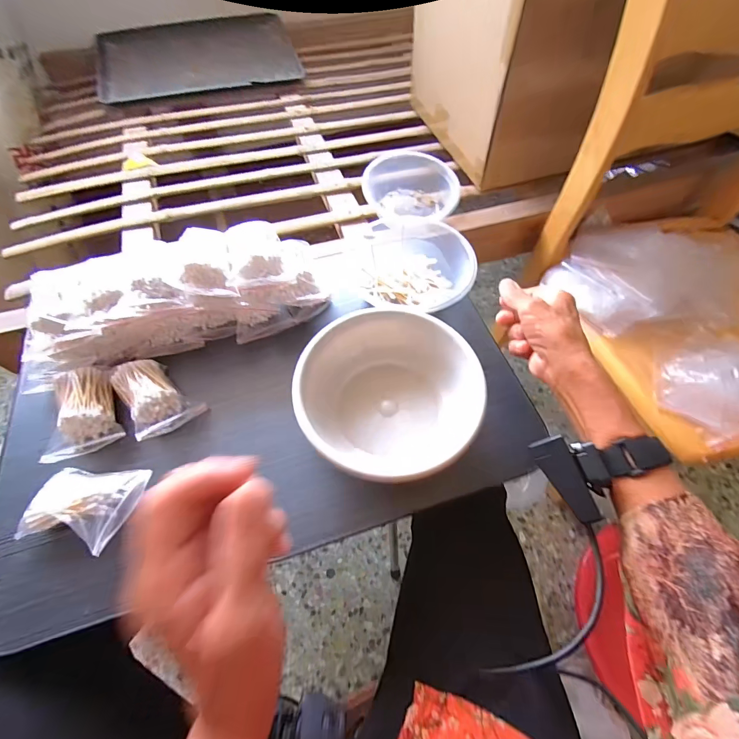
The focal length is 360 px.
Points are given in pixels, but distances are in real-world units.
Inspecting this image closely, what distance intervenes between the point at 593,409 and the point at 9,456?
1.975ft

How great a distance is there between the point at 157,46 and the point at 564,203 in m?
1.189

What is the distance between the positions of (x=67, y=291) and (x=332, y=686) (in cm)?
77.4

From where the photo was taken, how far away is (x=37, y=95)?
858 mm

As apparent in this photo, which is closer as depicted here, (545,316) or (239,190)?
(545,316)

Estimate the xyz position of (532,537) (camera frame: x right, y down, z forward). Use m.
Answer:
(0.364, 0.374, 0.786)

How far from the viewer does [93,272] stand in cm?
40.6

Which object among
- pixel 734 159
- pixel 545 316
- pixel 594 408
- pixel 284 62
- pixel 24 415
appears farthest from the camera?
pixel 284 62

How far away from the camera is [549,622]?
700 mm

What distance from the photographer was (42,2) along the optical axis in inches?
34.08

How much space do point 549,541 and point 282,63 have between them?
53.22 inches

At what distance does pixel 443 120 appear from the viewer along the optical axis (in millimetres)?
747

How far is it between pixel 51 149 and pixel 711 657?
137.1 cm

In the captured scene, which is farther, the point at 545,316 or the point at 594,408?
the point at 545,316

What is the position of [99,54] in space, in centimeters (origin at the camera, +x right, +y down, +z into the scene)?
(-71.0, -83.0, 95.2)

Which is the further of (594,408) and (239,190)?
(239,190)

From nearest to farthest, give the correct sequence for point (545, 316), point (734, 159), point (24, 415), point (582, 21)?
point (545, 316) → point (24, 415) → point (582, 21) → point (734, 159)

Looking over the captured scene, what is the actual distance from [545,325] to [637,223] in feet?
1.929

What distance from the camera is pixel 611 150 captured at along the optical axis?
0.461 meters

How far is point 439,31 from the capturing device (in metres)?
0.656

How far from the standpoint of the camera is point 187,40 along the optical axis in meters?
1.021

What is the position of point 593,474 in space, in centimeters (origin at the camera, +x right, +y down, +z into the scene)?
(17.5, 8.2, 27.5)

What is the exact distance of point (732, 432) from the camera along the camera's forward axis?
460mm
